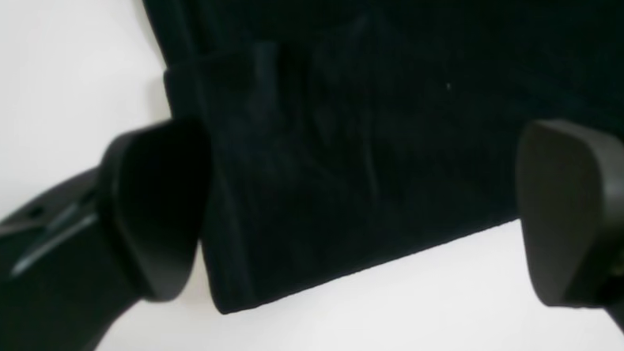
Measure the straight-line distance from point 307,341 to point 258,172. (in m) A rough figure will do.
0.08 m

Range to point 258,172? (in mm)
193 mm

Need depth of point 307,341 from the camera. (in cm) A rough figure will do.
19 cm

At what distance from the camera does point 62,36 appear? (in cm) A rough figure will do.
22 cm

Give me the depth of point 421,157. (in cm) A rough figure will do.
18 cm

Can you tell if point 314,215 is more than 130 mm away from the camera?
yes

